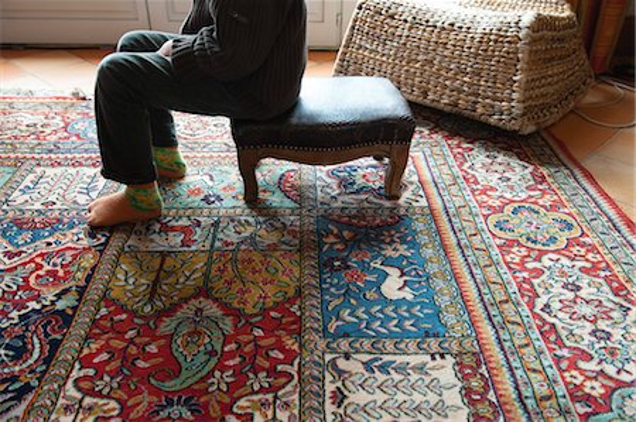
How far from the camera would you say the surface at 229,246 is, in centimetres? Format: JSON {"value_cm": 194.0}
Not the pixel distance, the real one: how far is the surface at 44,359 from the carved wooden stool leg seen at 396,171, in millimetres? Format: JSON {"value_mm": 971}
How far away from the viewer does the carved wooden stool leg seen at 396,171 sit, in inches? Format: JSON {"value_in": 82.2}
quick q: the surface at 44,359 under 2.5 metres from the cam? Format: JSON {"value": true}
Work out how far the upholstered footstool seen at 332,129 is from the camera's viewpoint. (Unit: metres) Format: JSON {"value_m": 1.968}
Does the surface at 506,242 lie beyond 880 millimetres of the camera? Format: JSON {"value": true}
